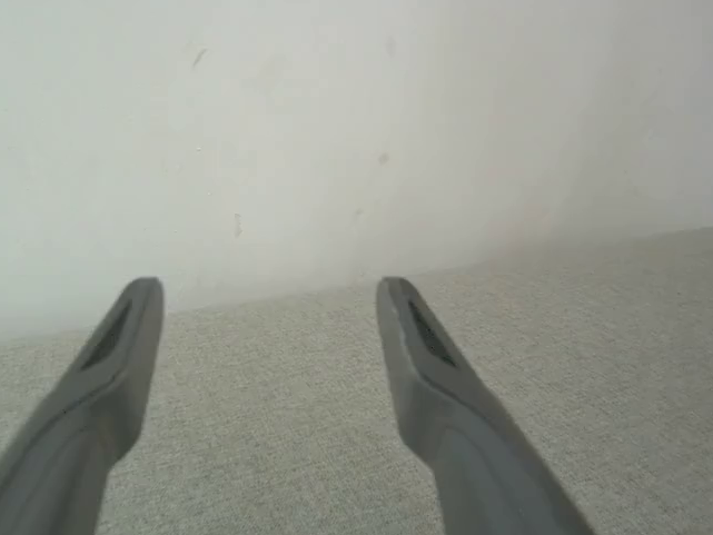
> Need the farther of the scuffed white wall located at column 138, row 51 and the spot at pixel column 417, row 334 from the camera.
scuffed white wall located at column 138, row 51
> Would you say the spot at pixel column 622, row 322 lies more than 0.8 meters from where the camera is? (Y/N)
N.
